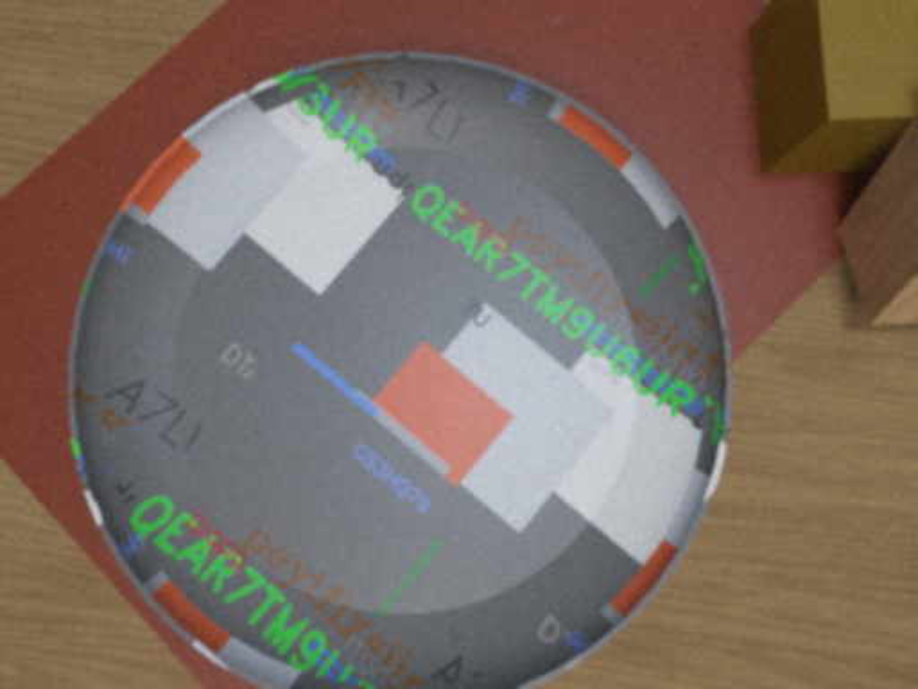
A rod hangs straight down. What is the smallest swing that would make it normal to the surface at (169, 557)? 39 degrees
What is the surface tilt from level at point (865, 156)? 90 degrees
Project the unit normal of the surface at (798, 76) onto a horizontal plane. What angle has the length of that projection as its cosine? 0 degrees
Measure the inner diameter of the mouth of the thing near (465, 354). 21.2 cm
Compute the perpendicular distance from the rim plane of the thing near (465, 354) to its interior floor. 2.1 cm
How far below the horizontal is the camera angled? 84 degrees
